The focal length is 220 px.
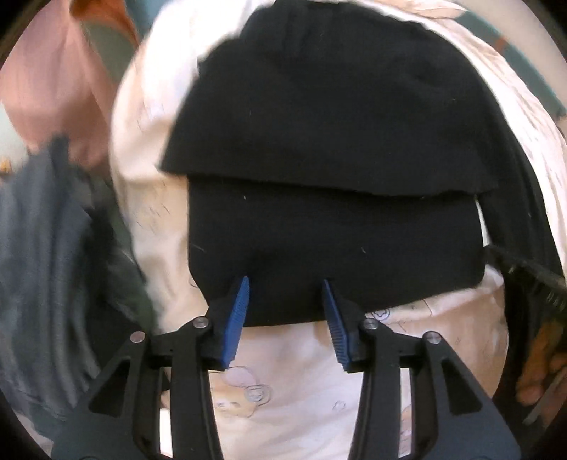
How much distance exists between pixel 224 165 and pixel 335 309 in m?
0.115

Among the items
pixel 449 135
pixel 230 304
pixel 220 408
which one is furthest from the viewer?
pixel 449 135

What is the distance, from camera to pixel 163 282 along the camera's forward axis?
0.148 metres

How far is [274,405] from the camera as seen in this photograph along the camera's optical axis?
5.10 inches

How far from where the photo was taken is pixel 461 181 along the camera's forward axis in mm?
148

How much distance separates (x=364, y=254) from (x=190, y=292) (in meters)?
0.127

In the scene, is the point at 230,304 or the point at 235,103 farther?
the point at 235,103

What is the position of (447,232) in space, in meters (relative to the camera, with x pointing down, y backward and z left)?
(0.005, -0.147, -0.138)

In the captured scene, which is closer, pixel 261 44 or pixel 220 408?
pixel 220 408

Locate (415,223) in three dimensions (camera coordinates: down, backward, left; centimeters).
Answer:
(-0.3, -14.7, -10.1)

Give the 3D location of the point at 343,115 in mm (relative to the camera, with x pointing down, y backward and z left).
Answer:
(-86, -148, -45)

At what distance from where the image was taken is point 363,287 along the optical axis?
142mm

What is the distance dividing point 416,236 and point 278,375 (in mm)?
150

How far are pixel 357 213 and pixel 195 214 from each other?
0.113 m

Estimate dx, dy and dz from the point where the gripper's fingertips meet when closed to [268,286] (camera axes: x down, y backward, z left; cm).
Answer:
(0.4, -0.8, 1.1)

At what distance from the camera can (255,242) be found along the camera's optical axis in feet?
0.456

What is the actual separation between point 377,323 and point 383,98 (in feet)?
0.574

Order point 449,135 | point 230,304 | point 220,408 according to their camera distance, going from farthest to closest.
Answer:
point 449,135 → point 220,408 → point 230,304

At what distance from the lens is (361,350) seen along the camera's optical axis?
0.070 meters

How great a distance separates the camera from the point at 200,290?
0.454 ft

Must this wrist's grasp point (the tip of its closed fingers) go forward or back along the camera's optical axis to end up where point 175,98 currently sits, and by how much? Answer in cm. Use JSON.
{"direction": "forward", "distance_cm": 2.9}

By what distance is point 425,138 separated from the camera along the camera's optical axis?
0.493ft

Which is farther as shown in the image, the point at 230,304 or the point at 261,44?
the point at 261,44

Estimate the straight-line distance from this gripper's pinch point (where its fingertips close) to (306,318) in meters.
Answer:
0.034

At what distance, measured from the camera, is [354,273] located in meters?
0.142

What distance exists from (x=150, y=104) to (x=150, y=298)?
0.586ft

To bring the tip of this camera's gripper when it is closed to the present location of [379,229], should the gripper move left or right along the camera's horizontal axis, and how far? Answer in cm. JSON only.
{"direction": "right", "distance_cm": 6.8}
